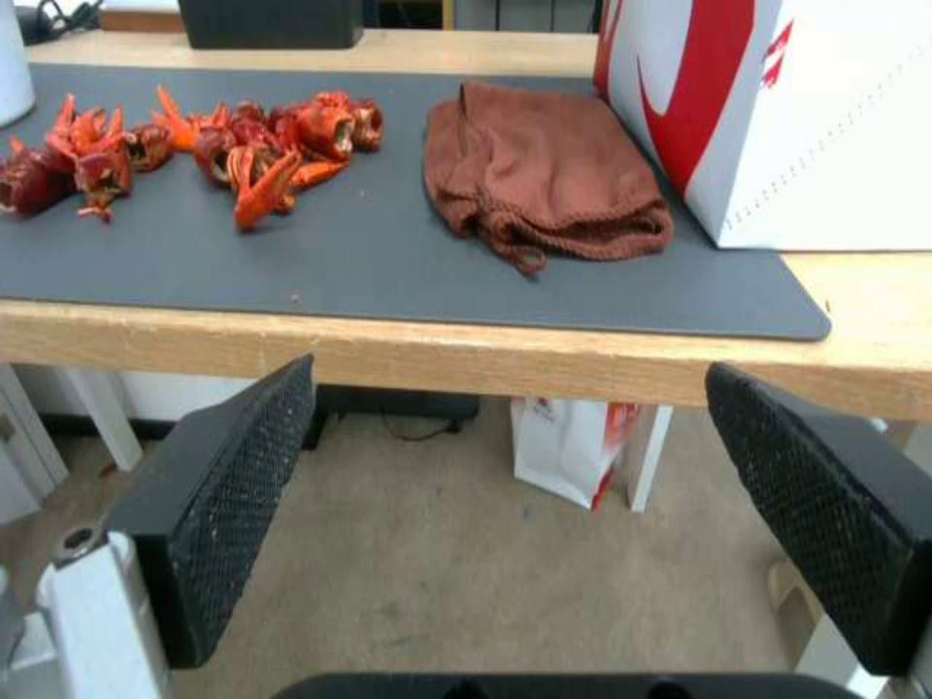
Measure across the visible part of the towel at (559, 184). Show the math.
Real size ≈ 15.9 cm
Edges: (422, 170), (663, 196)
Apparent size = sqrt((663 - 422)^2 + (196 - 170)^2) = 242 px
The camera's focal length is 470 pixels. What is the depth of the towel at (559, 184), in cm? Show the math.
Distance from the camera = focal length * real size / apparent size = 470 * 15.9 / 242 = 30.9 cm
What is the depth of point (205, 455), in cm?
8.1
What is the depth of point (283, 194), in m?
0.30
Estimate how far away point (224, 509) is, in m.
0.08
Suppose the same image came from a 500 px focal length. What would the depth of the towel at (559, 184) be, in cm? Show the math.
Distance from the camera = focal length * real size / apparent size = 500 * 15.9 / 242 = 32.9 cm
